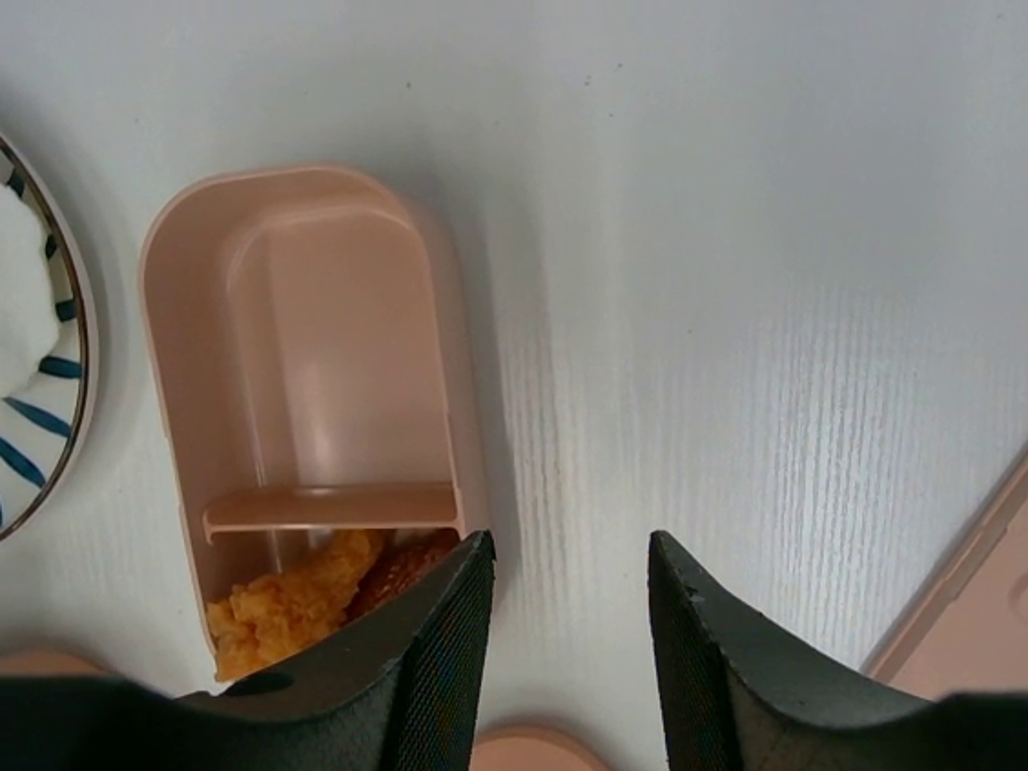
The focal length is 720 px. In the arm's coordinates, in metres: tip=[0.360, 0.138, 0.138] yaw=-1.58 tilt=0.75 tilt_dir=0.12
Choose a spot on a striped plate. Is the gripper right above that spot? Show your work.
Striped plate: pixel (46, 414)
Where the gripper would land: (607, 456)
Offset right in the image ≈ -0.225 m
Offset up in the image ≈ 0.014 m
Image right, in the arm's axes = (cos(yaw), sin(yaw)) = (cos(-1.58), sin(-1.58)) = (-0.009, -1.000)
Image up, in the arm's axes = (-sin(yaw), cos(yaw)) = (1.000, -0.009)
Move = offset right × image right + offset up × image up = -0.225 × (-0.009, -1.000) + 0.014 × (1.000, -0.009) = (0.016, 0.225) m
New position = tip + move = (0.360, 0.138) + (0.016, 0.225) = (0.376, 0.363) m
Length of the move = √(0.016² + 0.225²) = 0.226 m
Lined up (within 0.02 m)? 0.226 ≥ 0.02, so no
